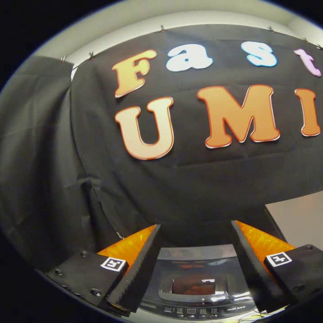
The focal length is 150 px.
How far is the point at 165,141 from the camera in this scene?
0.719 metres

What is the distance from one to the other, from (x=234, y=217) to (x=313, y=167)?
589 millimetres

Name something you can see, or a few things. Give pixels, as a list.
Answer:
- washing machine lid (194, 283)

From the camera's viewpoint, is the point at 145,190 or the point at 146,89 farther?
the point at 145,190

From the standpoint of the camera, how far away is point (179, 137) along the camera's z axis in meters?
0.689

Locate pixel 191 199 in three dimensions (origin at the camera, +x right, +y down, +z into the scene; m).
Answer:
(0.154, 0.232, 0.748)

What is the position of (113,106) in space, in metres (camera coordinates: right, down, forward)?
(-0.300, -0.372, 0.799)

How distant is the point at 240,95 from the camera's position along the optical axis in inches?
21.79

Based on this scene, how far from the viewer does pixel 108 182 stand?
868mm

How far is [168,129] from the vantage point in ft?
2.298

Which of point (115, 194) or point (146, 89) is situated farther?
point (115, 194)

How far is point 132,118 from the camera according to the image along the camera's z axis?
75.5 cm

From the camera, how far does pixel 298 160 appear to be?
519mm

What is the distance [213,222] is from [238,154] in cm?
46.7

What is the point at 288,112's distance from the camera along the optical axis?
488 millimetres

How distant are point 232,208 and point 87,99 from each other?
1.214 meters

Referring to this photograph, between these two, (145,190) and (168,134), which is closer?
(168,134)

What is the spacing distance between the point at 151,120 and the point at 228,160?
44.2cm
